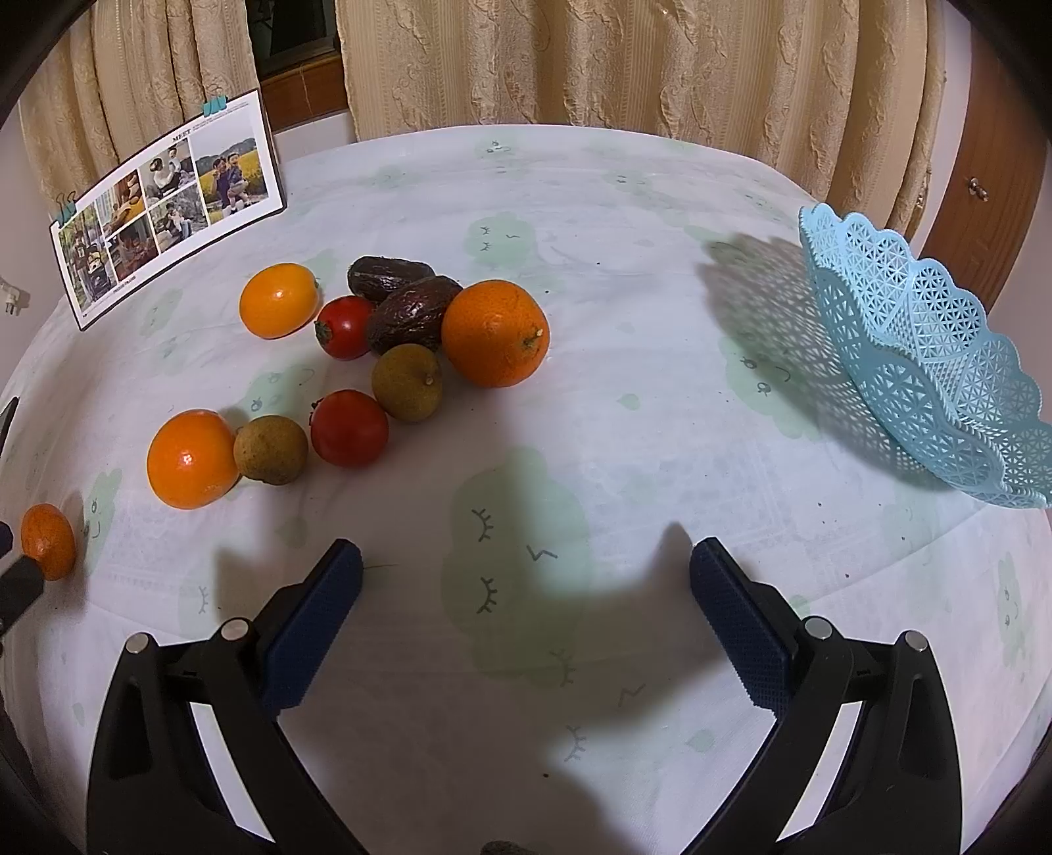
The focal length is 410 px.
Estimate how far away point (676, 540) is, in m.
0.12
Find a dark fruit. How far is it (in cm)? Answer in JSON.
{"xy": [411, 316], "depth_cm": 14.5}
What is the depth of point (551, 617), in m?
0.11
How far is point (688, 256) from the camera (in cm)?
21.8
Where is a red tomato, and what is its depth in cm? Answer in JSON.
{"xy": [348, 423], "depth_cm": 12.1}
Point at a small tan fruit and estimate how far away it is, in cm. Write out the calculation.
Pixel: (407, 375)
Edge pixels: (406, 343), (406, 421)
Apparent span = 421 - 343 = 78 px
Real span ≈ 2.7 cm
Distance from the camera = focal length · real span / apparent span = 410 · 2.7 / 78 = 14.2 cm
